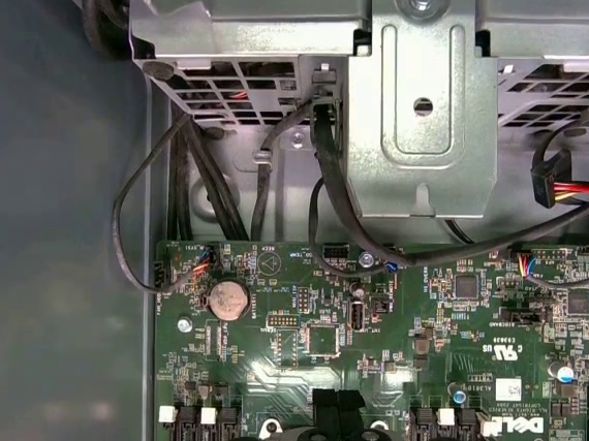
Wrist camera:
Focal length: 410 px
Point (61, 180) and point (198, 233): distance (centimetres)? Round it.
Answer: About 10 centimeters.
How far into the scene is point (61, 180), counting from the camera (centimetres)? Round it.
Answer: About 14 centimeters.
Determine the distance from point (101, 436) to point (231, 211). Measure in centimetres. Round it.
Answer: About 12 centimeters.
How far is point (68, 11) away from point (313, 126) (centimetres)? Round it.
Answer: About 10 centimeters.
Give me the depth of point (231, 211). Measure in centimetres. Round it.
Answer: About 23 centimeters.
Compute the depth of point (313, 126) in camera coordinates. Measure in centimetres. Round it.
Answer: About 15 centimeters.
